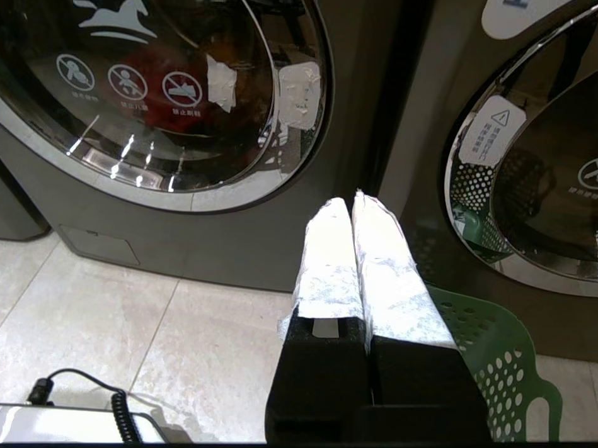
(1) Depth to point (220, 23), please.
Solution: 47.7 cm
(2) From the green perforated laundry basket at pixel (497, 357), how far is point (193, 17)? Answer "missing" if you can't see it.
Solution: 71.5 cm
